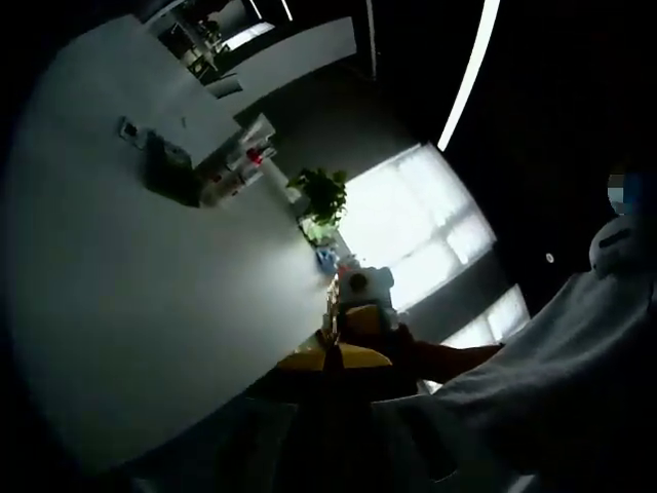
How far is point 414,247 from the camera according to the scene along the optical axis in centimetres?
254.4

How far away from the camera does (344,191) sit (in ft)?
4.351

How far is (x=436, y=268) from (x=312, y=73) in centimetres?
352.6

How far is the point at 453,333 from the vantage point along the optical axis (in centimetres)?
229.1

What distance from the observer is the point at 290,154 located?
2.805 metres

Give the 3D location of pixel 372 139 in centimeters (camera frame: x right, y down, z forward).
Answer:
(54.2, -147.7, 271.5)

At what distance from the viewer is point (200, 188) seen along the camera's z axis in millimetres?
333

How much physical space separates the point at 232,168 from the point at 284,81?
2.912 metres

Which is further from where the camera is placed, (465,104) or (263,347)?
(465,104)

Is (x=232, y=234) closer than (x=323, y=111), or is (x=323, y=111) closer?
(x=232, y=234)

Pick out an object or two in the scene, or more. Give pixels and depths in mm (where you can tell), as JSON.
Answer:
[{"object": "skincare products", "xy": [238, 169], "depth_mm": 359}, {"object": "white table", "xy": [123, 308]}, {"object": "dark pouch", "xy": [167, 173], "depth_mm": 265}]

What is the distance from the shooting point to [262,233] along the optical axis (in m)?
0.580

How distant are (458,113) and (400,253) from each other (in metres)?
1.755

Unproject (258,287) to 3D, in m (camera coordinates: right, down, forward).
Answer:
(-0.143, 0.078, 0.396)

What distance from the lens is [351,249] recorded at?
266.6cm

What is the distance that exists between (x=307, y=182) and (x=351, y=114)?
7.314 ft

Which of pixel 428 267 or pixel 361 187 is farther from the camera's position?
pixel 361 187

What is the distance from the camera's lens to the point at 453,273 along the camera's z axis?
2408 mm
